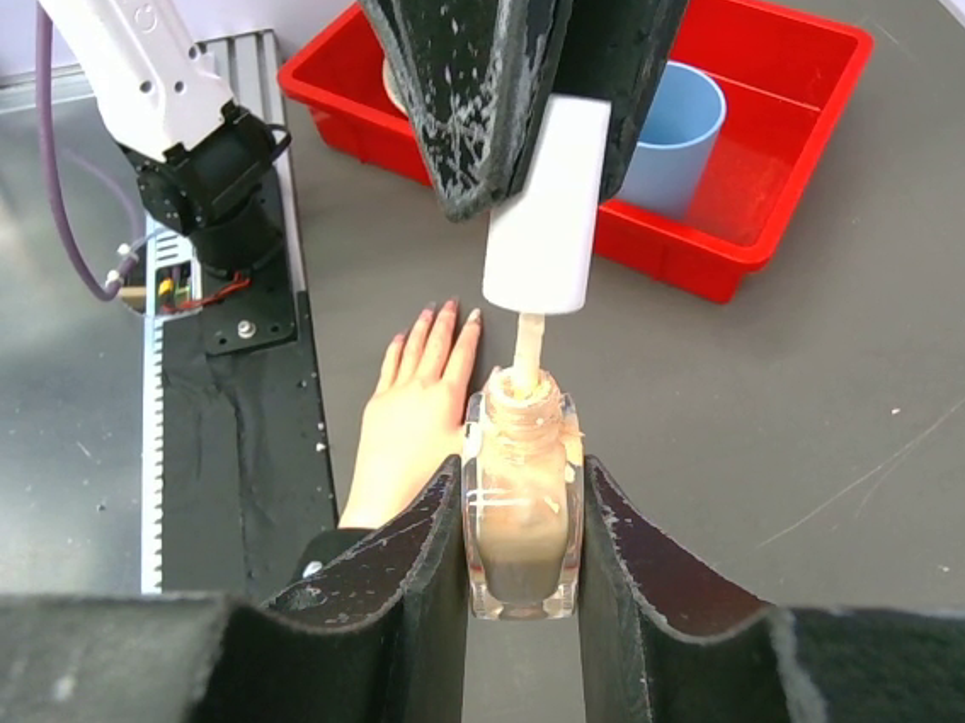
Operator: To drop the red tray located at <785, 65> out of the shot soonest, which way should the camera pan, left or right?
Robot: left
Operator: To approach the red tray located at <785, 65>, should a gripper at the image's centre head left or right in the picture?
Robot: right
